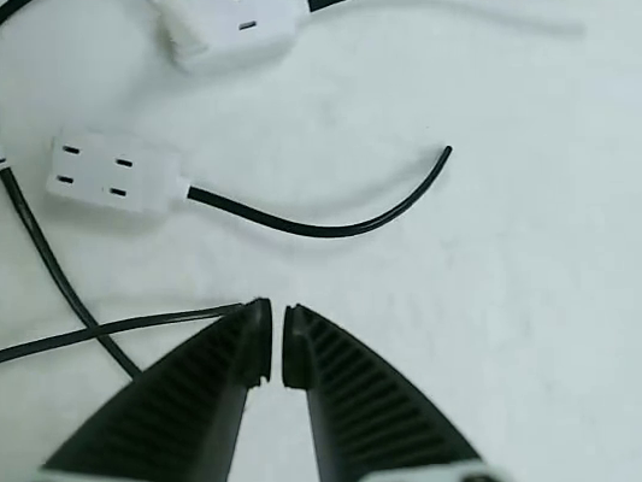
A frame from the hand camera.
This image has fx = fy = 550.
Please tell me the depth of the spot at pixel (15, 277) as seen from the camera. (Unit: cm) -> 23.6 cm
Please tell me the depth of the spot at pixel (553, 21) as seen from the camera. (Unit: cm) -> 23.3 cm
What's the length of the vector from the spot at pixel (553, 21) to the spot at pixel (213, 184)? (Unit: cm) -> 15.7 cm
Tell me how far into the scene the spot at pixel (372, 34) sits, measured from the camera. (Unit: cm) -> 23.3 cm
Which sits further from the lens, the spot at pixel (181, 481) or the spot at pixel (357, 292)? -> the spot at pixel (357, 292)
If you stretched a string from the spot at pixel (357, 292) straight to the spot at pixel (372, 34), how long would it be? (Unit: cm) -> 11.0 cm
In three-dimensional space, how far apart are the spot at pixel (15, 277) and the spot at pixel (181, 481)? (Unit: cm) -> 19.5 cm
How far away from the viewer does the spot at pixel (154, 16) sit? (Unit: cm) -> 23.1 cm
